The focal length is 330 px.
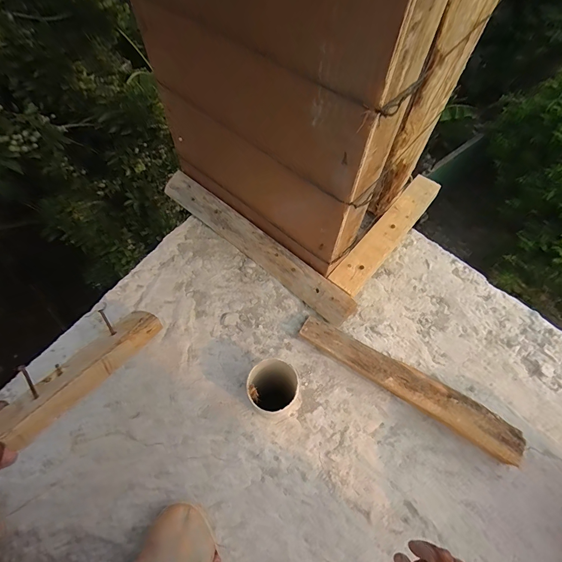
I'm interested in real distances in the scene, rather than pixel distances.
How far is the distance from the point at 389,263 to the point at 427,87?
31.6 centimetres

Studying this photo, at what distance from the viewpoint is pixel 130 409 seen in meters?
0.536

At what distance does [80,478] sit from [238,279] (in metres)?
0.395

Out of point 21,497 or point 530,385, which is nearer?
point 21,497

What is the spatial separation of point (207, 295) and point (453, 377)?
46.4 centimetres

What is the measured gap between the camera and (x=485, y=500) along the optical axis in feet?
1.638

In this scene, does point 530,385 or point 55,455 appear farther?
point 530,385

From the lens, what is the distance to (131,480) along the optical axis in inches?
19.33

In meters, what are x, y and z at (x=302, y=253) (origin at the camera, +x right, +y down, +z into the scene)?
(0.038, -0.050, 0.600)

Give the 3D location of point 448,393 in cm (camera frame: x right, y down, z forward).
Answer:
(26.3, 17.7, 52.4)

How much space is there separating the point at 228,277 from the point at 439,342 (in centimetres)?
41.2

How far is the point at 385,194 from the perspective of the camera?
2.111ft

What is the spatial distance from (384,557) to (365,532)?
37 millimetres

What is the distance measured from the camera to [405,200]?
2.312 feet

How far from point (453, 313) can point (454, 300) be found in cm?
2.6

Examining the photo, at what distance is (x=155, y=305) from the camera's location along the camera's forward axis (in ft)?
2.009

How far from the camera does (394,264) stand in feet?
2.222

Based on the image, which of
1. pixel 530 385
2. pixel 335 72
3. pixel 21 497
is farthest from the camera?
pixel 530 385

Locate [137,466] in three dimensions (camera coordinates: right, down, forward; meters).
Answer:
(-0.215, 0.278, 0.500)

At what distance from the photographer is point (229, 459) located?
51.0 cm

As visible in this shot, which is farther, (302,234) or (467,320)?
(467,320)

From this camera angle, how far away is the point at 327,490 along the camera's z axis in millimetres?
497

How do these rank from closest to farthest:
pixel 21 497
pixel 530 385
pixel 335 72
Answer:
pixel 335 72 < pixel 21 497 < pixel 530 385
